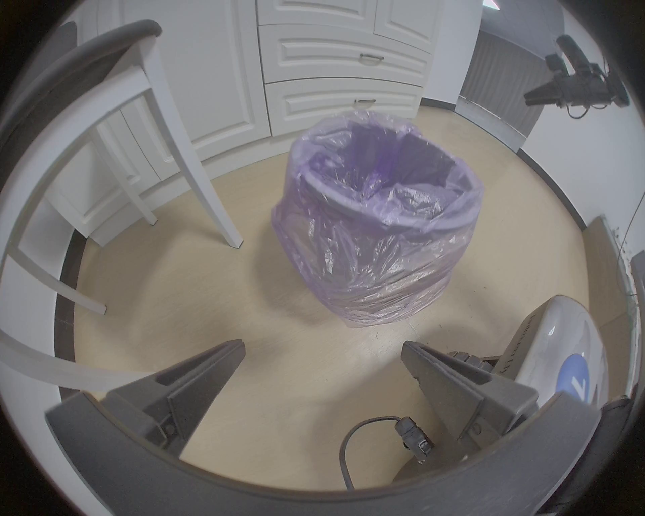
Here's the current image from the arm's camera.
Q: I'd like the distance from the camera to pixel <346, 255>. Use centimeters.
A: 13
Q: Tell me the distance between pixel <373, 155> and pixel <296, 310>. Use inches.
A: 12
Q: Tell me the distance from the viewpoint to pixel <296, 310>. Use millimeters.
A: 325
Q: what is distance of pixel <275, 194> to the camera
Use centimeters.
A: 48
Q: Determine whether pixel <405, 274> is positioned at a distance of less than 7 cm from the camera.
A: No
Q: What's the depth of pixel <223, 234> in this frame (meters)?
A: 0.35
